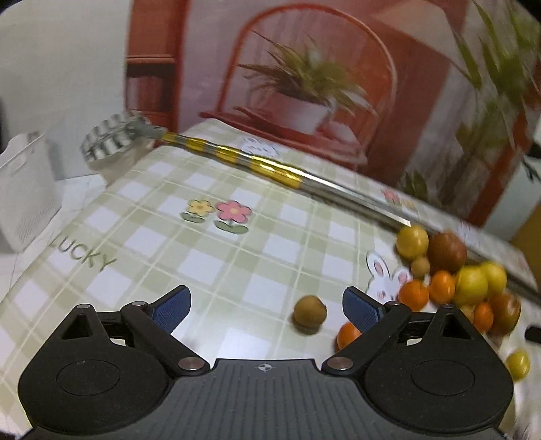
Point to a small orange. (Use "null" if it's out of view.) <348, 334>
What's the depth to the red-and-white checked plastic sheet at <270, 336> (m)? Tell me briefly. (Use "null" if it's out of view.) null
